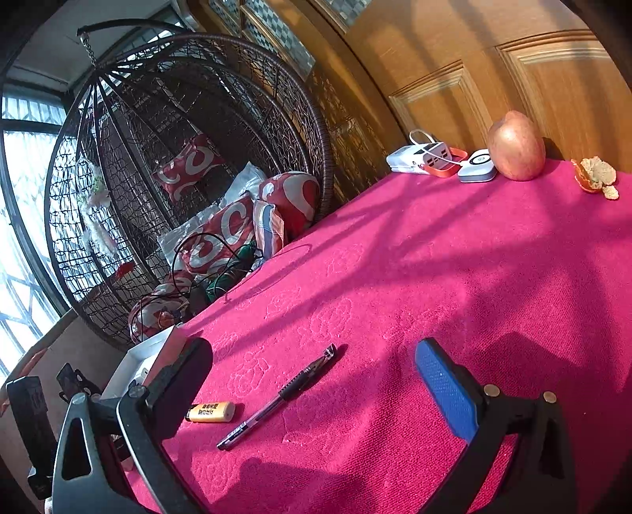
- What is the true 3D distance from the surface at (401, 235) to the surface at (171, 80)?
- 1050 millimeters
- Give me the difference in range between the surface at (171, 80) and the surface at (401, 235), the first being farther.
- 350 millimeters
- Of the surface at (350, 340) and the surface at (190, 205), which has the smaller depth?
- the surface at (350, 340)
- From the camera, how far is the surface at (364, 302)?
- 233 millimeters
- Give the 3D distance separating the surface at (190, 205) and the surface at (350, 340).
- 1090 millimeters
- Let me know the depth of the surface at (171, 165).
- 869 millimeters
